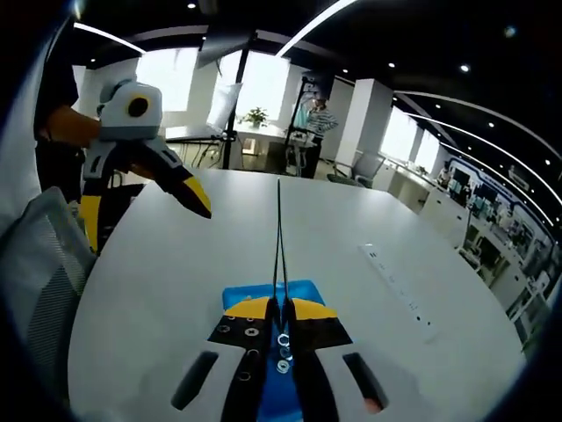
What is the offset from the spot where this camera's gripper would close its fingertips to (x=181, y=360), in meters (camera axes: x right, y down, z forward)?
(-0.122, 0.108, 0.018)

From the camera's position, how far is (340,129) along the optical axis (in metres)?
4.179

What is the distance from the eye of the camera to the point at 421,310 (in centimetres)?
27.0

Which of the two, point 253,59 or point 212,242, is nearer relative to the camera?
point 212,242

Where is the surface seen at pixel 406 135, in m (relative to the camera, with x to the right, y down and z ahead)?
(3.631, -2.312, 4.181)

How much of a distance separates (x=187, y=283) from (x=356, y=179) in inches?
85.04

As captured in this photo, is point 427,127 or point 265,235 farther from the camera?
point 427,127

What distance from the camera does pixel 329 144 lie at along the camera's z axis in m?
4.330

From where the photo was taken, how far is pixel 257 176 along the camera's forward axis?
0.696 m

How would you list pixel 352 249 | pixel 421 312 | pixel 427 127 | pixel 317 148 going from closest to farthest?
1. pixel 421 312
2. pixel 352 249
3. pixel 317 148
4. pixel 427 127

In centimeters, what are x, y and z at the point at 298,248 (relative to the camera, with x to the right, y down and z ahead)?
(3.4, 7.0, 38.2)

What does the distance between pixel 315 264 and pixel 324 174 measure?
11.326 feet

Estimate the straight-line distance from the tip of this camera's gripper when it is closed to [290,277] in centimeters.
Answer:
18.8

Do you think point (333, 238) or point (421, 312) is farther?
point (333, 238)

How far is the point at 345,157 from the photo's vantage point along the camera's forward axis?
4051 millimetres

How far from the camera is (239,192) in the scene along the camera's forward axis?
21.31 inches

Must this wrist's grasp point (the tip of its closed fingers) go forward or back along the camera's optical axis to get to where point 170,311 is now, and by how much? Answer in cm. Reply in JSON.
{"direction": "forward", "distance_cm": 6.9}

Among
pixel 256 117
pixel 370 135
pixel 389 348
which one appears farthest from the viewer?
pixel 370 135

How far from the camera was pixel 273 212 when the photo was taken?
0.488m

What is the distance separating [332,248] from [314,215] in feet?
0.446

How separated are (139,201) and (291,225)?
408 mm

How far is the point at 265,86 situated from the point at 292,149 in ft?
7.906

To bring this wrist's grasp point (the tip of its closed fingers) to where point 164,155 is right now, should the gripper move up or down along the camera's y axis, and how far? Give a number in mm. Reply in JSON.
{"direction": "up", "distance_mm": 130}

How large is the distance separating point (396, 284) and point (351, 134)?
14.002 ft

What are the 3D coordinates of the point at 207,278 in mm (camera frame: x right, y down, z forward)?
(-117, 99, 264)

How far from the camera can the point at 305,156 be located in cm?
234.8

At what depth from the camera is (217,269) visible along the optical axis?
284mm
